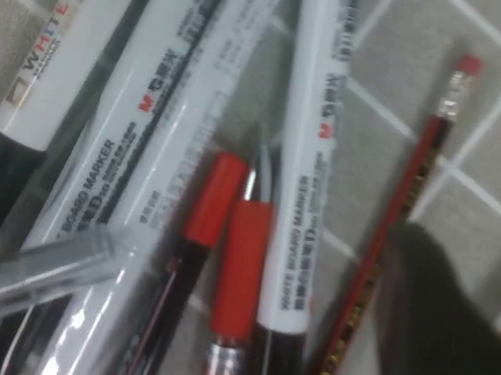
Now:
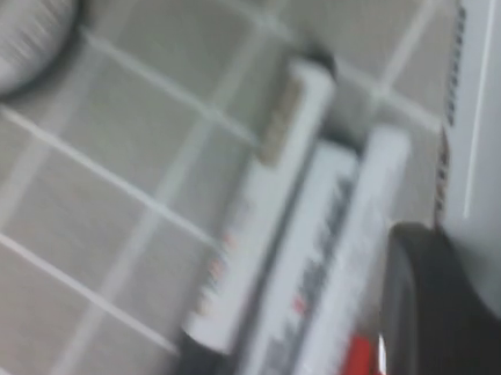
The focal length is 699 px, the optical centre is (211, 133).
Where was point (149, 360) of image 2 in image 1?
out of view
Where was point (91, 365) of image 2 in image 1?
out of view
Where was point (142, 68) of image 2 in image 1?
out of view
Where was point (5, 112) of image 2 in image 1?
out of view
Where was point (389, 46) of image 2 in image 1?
out of view
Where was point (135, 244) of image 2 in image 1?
out of view
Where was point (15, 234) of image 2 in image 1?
out of view
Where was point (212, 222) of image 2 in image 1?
out of view
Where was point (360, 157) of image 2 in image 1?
out of view
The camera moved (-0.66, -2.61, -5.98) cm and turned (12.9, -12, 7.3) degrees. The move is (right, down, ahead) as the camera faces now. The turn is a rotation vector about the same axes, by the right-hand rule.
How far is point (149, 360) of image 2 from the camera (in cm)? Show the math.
Match in image 1: out of view, so can't triangulate
Estimated depth ≈ 26.1 cm
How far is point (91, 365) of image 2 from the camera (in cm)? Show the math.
Match in image 1: out of view, so can't triangulate
Estimated depth ≈ 26.1 cm
